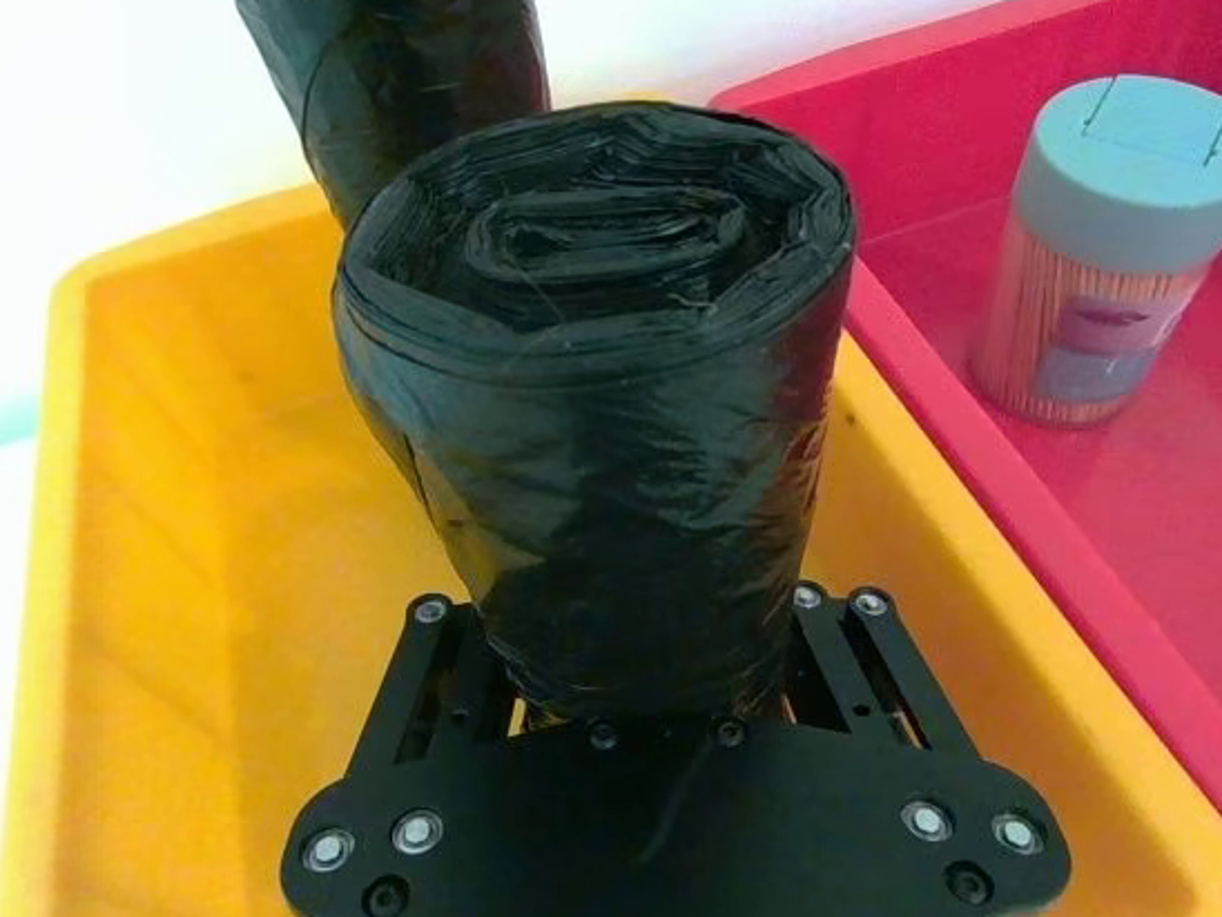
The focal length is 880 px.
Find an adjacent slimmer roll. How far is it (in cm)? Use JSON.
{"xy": [384, 30], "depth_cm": 13.2}
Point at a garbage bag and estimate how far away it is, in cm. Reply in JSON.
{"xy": [596, 407], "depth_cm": 7.9}
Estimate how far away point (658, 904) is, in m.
0.092
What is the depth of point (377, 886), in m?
0.097
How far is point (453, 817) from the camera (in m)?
0.103
